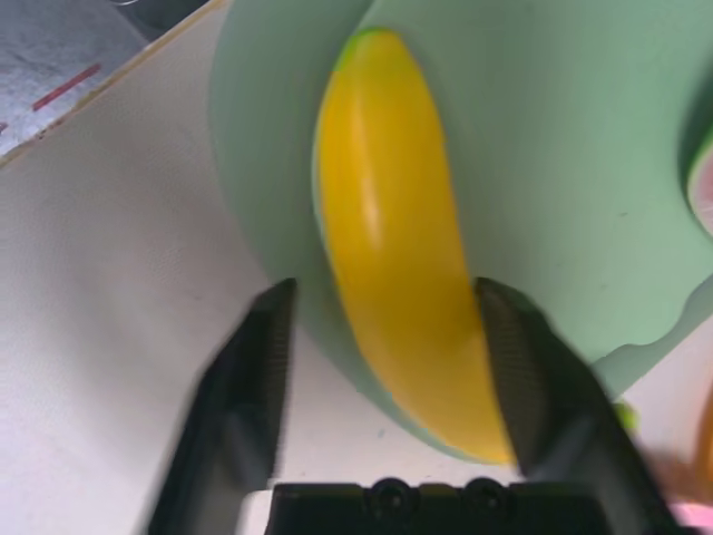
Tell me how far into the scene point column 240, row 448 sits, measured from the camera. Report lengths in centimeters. Looks like 8.0 centimeters.
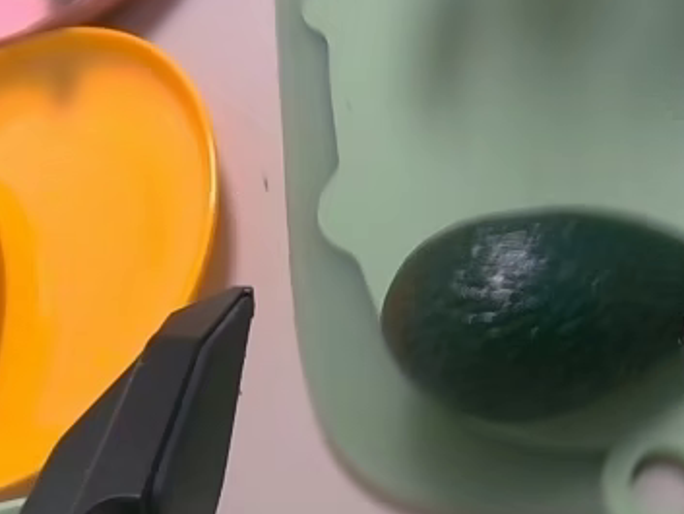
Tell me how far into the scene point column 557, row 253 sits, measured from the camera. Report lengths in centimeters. Looks like 17.8 centimeters.
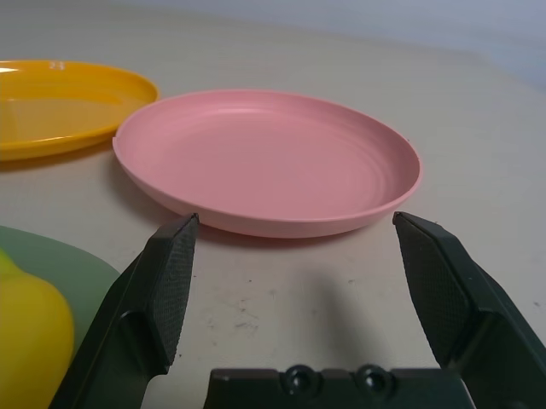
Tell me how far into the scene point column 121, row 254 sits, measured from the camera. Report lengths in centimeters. Looks like 14.7 centimeters.
